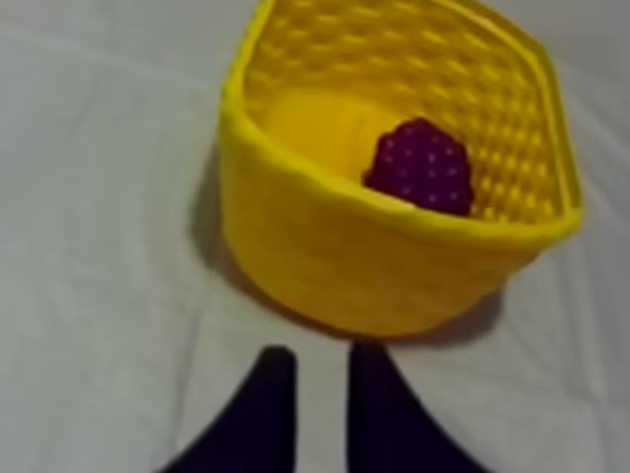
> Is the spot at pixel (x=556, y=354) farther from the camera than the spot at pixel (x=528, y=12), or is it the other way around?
The spot at pixel (x=528, y=12).
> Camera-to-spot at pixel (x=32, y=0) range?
47.1 centimetres.
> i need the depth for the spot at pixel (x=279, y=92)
46.6 centimetres.
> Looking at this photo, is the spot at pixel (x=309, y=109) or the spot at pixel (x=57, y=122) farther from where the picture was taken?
The spot at pixel (x=309, y=109).
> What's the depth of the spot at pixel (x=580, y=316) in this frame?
43.1 centimetres.
